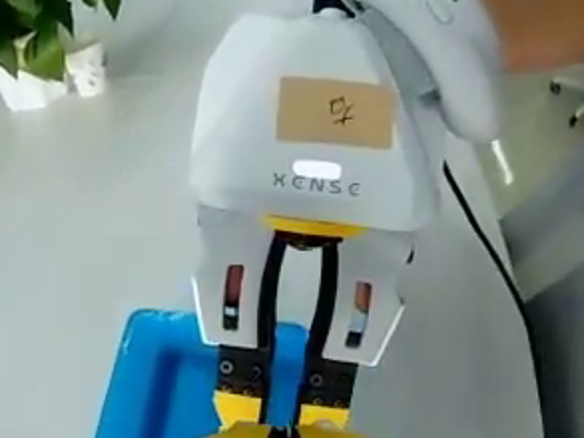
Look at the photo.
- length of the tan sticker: 25 millimetres
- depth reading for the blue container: 275 millimetres
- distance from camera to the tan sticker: 88 millimetres
